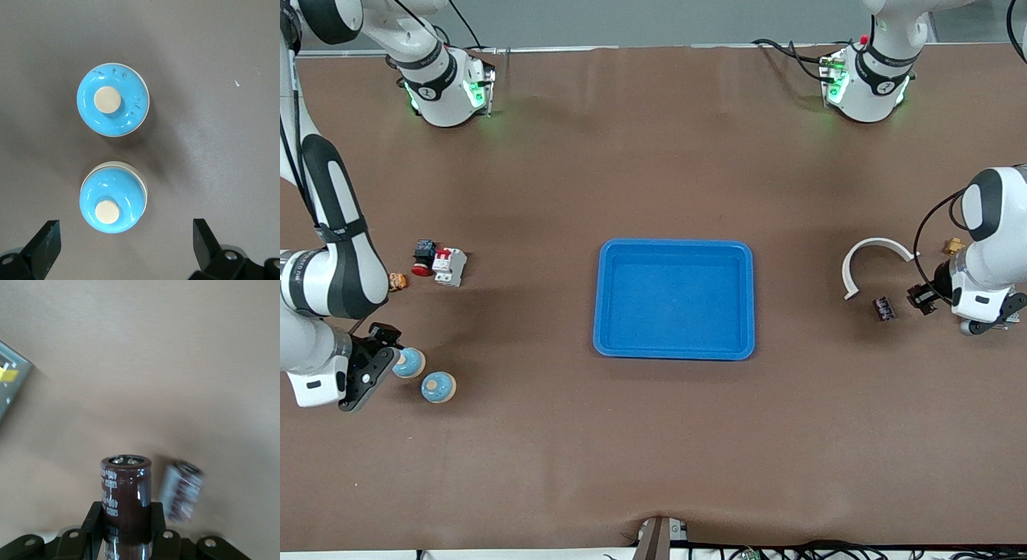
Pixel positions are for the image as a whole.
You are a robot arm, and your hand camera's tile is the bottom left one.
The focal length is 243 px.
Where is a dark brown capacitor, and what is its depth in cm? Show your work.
Location: (125, 508)
Edges: (104, 511), (150, 511)
Size in the image = 150 - 104 = 46 px
Physical size ≈ 2.7 cm
Depth = focal length * physical size / size in the image = 243 * 2.7 / 46 = 14.3 cm
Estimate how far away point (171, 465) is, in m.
0.230
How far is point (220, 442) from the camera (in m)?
0.222
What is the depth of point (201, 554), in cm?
10.6
